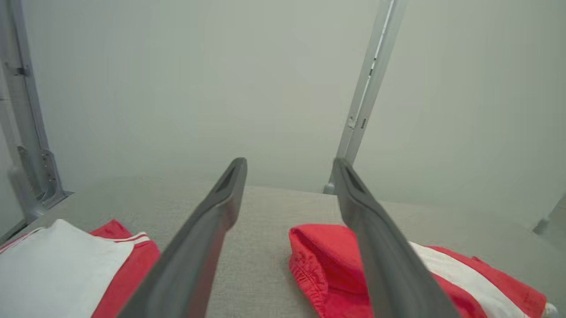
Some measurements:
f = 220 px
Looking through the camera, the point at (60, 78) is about 0.61 metres away.
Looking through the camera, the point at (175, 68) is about 0.63 metres away.
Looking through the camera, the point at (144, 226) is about 0.32 metres away.
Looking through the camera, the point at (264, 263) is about 0.30 metres away.
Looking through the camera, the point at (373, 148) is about 0.78 metres away.
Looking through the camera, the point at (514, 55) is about 0.67 metres away.
